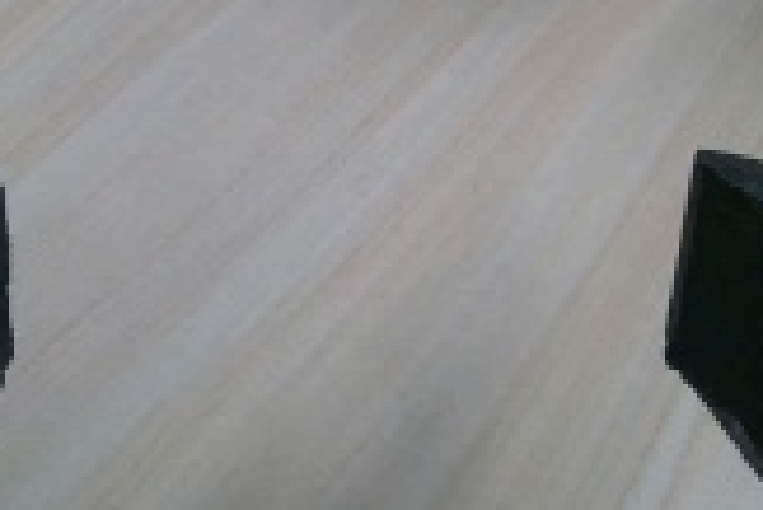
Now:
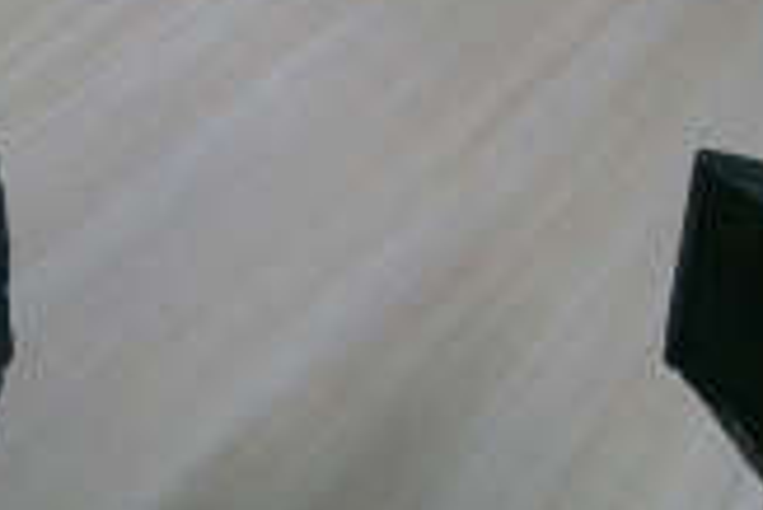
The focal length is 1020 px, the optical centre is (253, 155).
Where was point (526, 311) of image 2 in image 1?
[417, 302]
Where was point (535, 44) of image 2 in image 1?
[436, 16]
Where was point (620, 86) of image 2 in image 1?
[525, 54]
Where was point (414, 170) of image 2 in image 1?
[301, 161]
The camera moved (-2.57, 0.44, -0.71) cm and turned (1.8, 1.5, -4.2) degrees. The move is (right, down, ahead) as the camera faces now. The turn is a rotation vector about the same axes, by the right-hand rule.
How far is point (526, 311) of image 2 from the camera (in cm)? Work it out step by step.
In image 1: (417, 302)
Lens distortion: small
With the camera's turn undone = (417, 302) rotated by (-1.8, -1.5, 4.2) degrees = (378, 345)
Parallax in x = 378 - 526 = -148 px
Pixels from centre = 378 - 253 = 125 px
Depth = (focal length × move right - pixels from centre × move ahead) / parallax = (1020 × (-2.57) - 125 × (-0.71)) / (-148) = (-2621.4 - (-88.75)) / (-148) = -2532.65 / (-148) = 17.1 cm
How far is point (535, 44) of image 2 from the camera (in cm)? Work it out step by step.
In image 1: (436, 16)
Lens distortion: small
With the camera's turn undone = (436, 16) rotated by (-1.8, -1.5, 4.2) degrees = (416, 62)
Parallax in x = 416 - 535 = -119 px
Pixels from centre = 416 - 253 = 163 px
Depth = (focal length × move right - pixels from centre × move ahead) / parallax = (1020 × (-2.57) - 163 × (-0.71)) / (-119) = (-2621.4 - (-115.73)) / (-119) = -2505.67 / (-119) = 21.1 cm
